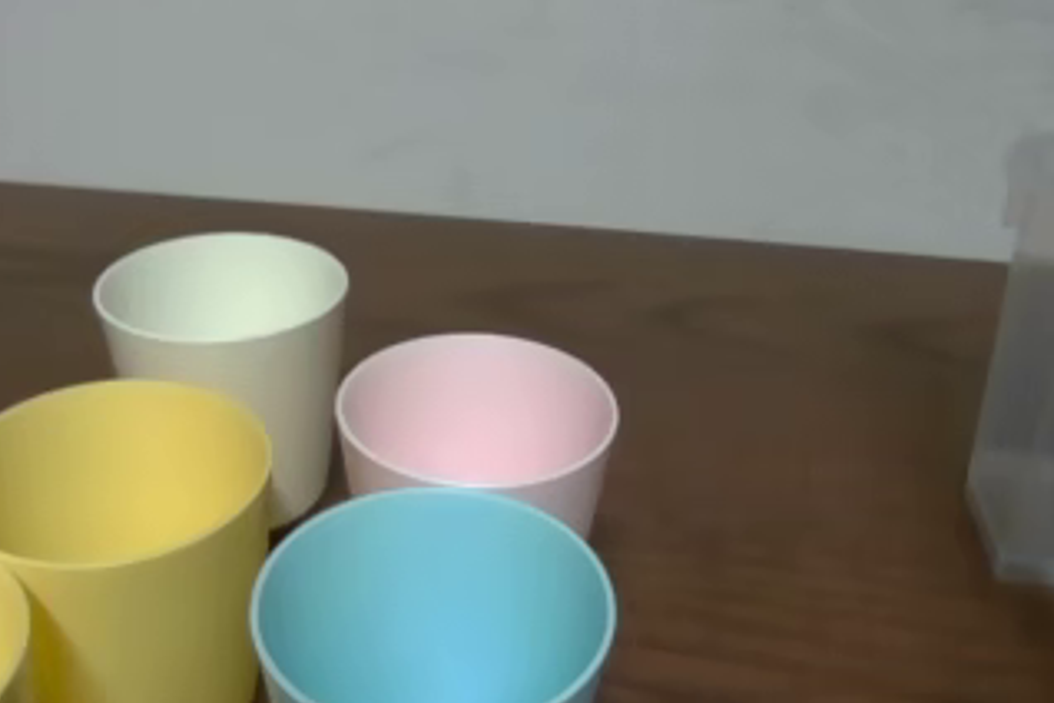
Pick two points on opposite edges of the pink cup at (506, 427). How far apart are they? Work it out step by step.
True size ≈ 7.6 cm
Edge pixels: (340, 398), (608, 446)
Apparent size = √((608 − 340)² + (446 − 398)²) = 272 px
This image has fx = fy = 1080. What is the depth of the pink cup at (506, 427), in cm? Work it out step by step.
Depth = focal length × true size / apparent size = 1080 × 7.6 / 272 = 30.2 cm
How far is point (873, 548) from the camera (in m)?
0.391
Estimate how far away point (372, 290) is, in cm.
52.8
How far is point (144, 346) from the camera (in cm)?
31.1
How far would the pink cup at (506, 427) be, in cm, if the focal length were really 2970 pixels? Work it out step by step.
Depth = focal length × true size / apparent size = 2970 × 7.6 / 272 = 83.0 cm
